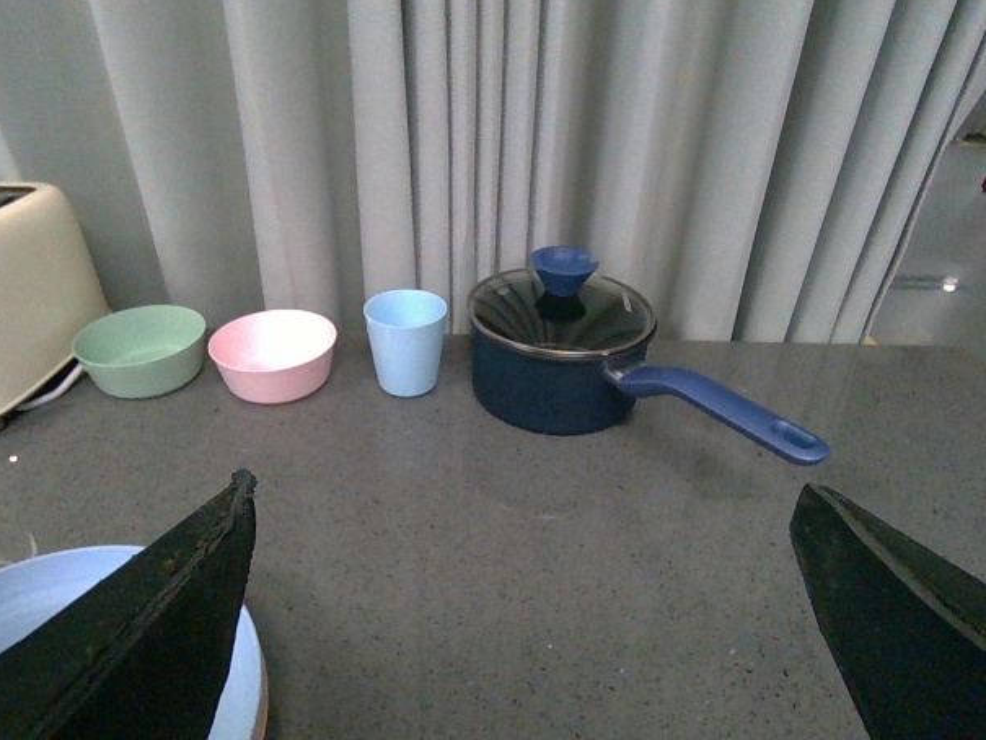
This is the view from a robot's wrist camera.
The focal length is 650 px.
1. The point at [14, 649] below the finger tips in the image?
yes
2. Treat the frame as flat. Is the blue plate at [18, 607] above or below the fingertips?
below
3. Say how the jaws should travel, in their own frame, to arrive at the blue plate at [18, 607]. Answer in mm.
272 to the left; 248 down; 177 forward
